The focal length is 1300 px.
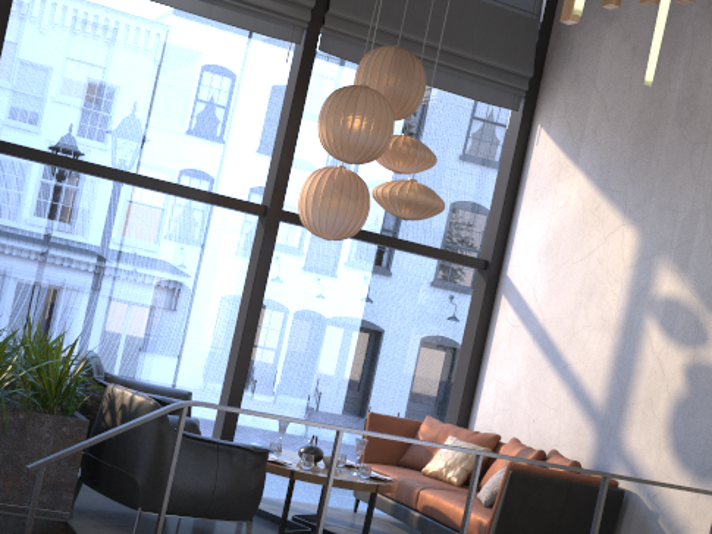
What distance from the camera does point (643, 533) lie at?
301 inches

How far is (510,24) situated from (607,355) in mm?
2879

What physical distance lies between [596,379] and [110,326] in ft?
10.9

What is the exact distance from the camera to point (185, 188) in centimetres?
905

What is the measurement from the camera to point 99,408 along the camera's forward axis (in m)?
7.98

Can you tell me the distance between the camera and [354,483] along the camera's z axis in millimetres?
7682

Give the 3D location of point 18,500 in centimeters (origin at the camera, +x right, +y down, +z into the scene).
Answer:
(-177, 123, 685)

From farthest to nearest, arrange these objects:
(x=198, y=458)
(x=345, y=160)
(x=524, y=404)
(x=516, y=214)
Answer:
1. (x=516, y=214)
2. (x=524, y=404)
3. (x=345, y=160)
4. (x=198, y=458)

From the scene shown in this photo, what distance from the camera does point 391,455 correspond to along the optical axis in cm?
946

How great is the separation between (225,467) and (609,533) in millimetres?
2460

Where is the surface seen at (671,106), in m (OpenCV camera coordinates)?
(2.03, -1.03, 8.35)

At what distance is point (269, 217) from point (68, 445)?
9.15 ft

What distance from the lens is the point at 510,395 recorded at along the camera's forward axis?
9.42m

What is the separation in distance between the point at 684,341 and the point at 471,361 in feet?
8.08

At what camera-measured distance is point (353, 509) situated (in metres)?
9.55

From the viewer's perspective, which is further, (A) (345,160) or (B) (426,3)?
(B) (426,3)

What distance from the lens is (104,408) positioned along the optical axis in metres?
7.20

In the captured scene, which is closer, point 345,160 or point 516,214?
point 345,160

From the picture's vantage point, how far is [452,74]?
9744 millimetres

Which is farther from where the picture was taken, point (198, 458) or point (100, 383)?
point (100, 383)

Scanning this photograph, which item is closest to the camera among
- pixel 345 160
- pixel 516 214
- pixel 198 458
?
pixel 198 458

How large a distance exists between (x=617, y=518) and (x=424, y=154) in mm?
2608

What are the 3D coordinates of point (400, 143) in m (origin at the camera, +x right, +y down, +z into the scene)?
(0.29, -0.80, 8.43)
